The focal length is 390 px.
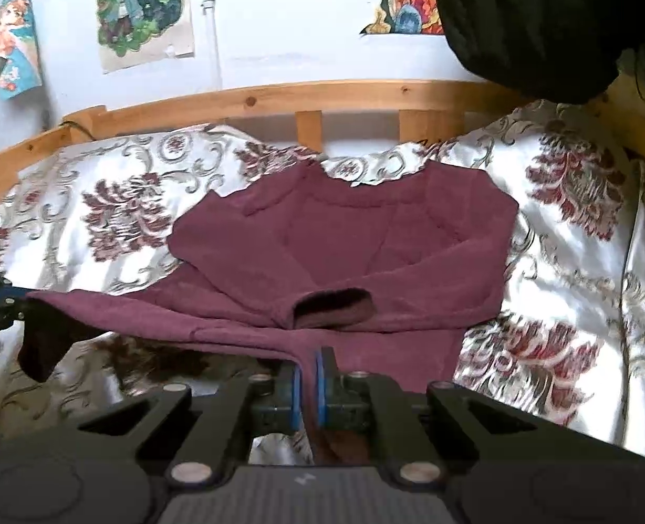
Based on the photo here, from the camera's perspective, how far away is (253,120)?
712 millimetres

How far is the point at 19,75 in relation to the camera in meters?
0.623

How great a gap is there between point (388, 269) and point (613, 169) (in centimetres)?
34.9

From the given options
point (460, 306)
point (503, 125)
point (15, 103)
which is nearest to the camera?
point (460, 306)

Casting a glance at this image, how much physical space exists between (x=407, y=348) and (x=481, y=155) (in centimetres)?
34.1

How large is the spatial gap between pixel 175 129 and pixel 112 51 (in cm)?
28.6

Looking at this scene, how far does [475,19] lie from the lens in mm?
366

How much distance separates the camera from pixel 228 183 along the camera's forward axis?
66.0 cm

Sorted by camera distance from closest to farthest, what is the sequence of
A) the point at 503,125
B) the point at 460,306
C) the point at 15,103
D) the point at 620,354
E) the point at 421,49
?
the point at 620,354 < the point at 460,306 < the point at 503,125 < the point at 421,49 < the point at 15,103

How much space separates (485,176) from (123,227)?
52.9 centimetres

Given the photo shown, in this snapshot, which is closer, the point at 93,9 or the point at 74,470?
the point at 74,470

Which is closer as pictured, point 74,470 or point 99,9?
point 74,470

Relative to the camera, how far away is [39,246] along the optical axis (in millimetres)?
460

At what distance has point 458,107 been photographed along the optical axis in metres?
0.619

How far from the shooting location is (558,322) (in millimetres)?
302

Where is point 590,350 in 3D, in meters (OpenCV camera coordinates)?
(0.218, 0.072, 0.256)

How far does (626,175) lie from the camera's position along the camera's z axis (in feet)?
1.329

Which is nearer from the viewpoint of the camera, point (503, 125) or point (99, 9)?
point (503, 125)

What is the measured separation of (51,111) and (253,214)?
76.1 cm

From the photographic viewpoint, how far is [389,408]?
0.076 m

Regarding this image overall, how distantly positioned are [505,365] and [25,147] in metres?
0.886

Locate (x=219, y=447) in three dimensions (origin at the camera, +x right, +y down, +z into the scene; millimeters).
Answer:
(-18, 33, 62)

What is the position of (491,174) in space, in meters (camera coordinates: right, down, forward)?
(0.232, -0.120, 0.491)
